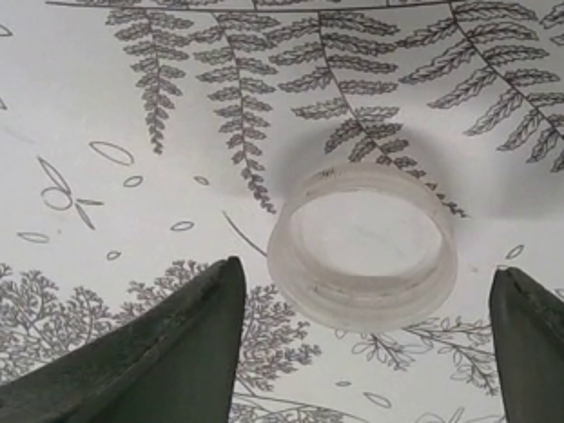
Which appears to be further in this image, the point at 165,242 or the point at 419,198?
the point at 165,242

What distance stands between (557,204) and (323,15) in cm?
6.5

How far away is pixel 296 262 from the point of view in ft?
0.567

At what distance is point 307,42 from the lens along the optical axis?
13.8cm

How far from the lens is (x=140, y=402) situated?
0.087 metres

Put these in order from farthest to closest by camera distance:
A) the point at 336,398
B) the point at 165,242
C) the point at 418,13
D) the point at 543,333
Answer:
the point at 336,398
the point at 165,242
the point at 418,13
the point at 543,333

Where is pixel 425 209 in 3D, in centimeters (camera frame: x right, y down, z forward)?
(3.2, 0.0, 15.7)

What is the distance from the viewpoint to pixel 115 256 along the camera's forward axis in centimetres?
18.2

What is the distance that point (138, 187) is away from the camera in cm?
16.7

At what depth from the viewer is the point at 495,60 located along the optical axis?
133mm

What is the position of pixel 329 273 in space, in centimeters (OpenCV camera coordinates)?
(1.2, 1.5, 17.3)

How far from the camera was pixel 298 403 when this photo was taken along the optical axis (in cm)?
20.6

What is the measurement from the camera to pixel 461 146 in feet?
0.479

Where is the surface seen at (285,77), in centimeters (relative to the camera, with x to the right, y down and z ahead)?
(0.1, -2.7, 14.4)

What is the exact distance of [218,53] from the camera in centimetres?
14.3

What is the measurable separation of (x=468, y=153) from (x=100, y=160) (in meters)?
0.081

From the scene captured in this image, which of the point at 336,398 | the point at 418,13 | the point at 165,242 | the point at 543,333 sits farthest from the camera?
the point at 336,398

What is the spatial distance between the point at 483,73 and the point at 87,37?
0.258 ft

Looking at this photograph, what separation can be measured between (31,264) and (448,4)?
0.122 metres

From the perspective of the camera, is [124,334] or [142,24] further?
[142,24]

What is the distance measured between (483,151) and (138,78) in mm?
73

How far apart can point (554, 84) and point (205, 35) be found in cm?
6.9

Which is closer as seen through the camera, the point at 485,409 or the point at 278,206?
the point at 278,206
